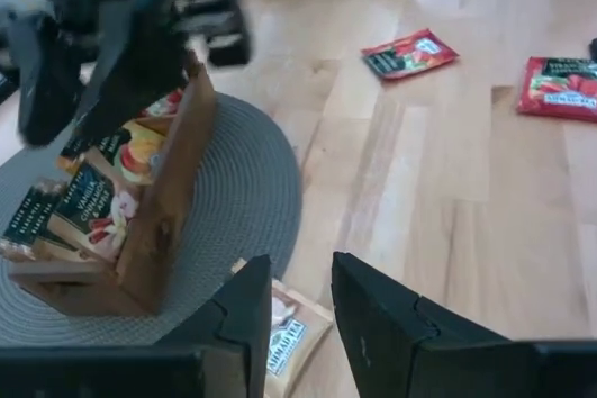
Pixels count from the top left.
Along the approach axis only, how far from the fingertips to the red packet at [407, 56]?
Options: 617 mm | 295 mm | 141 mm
295 mm
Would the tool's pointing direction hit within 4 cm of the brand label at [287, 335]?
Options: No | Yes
No
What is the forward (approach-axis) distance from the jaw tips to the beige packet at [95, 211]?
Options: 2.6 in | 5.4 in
5.4 in
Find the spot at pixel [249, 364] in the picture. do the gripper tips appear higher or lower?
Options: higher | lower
higher
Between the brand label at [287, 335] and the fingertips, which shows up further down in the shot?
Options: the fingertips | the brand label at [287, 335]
the brand label at [287, 335]
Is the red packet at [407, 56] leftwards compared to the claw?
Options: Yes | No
No
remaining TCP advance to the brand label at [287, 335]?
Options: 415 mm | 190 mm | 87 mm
87 mm
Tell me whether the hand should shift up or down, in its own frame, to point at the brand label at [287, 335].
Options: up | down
down
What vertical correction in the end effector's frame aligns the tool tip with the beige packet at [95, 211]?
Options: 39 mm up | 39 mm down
39 mm down
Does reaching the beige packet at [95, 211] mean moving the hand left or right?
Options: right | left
left
